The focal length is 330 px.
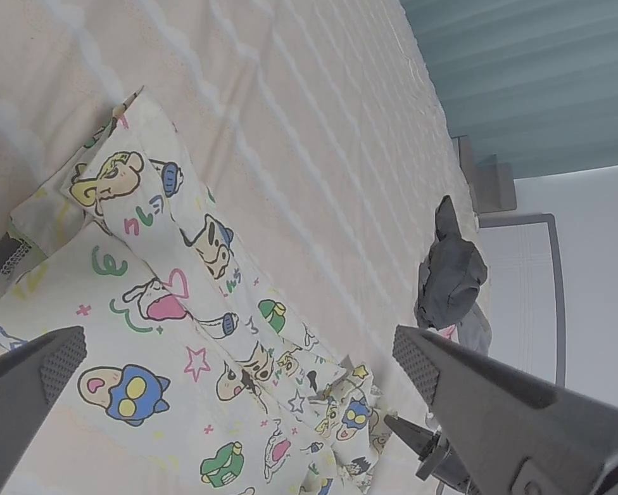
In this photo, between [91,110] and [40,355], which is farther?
[91,110]

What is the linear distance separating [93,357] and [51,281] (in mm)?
54

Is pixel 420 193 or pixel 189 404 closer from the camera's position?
pixel 189 404

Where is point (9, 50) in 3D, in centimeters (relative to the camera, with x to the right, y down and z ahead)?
(-17.1, -10.7, 11.6)

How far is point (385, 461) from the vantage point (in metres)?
0.653

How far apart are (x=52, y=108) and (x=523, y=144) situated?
7.124ft

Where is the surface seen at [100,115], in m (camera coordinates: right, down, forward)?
(-0.134, -0.082, 0.172)

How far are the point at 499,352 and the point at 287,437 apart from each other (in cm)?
151.7

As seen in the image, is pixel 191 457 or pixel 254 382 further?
pixel 254 382

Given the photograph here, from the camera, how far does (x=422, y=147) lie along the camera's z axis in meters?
0.902

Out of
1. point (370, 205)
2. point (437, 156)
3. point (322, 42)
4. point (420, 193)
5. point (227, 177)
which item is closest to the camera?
point (227, 177)

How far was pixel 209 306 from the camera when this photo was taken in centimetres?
21.6

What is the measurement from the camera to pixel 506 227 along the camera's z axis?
1.784 m

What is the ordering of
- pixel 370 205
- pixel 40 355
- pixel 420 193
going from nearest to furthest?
pixel 40 355 → pixel 370 205 → pixel 420 193

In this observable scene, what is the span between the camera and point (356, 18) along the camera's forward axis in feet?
1.897

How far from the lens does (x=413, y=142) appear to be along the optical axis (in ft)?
2.705

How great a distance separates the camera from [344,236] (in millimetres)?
465

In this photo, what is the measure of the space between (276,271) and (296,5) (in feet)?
1.184

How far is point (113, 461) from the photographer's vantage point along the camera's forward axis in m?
0.186

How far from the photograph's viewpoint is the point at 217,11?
257 millimetres

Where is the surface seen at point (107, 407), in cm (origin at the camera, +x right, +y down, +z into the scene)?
(-11.4, 10.3, 17.1)

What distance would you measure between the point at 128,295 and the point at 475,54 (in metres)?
1.697

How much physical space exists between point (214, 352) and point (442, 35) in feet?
5.234
